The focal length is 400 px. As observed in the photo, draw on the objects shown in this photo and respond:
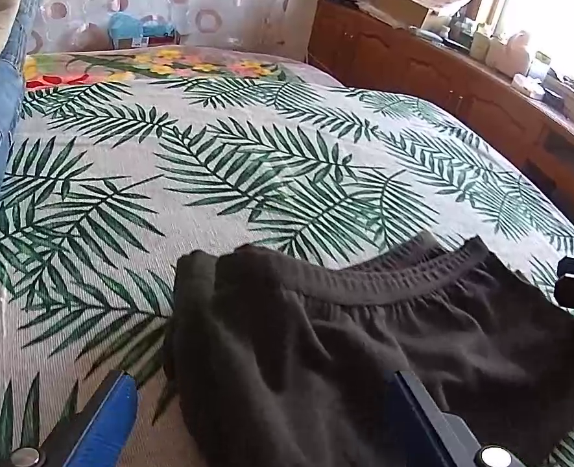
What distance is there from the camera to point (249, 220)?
0.23m

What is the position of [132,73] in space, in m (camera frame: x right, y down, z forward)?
(-0.435, -0.475, 1.043)

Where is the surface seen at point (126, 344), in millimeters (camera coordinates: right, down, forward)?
(-65, 45, 151)

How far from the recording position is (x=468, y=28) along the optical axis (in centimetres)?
159.0

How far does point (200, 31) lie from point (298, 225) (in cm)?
194.2

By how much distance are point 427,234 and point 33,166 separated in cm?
26.0

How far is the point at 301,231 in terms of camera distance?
0.23 m

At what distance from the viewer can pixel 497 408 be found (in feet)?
0.52

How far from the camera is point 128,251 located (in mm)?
190

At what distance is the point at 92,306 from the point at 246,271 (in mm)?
71

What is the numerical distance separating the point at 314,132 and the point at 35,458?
319 millimetres

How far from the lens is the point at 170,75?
1.07 meters

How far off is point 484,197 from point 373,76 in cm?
162.2

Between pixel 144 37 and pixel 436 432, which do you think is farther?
pixel 144 37

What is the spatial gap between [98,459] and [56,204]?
17.0 centimetres

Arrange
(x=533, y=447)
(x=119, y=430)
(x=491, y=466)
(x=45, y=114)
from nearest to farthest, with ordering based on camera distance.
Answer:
(x=491, y=466) → (x=119, y=430) → (x=533, y=447) → (x=45, y=114)

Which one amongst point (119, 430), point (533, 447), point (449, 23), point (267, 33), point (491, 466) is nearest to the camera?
point (491, 466)

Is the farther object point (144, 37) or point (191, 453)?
point (144, 37)

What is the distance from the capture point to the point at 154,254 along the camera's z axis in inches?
7.57

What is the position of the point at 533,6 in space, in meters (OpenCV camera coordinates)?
(1.170, -1.103, 1.415)

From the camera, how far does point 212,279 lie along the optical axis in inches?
6.28

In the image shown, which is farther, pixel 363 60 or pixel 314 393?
pixel 363 60

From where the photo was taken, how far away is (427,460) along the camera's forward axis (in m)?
0.08
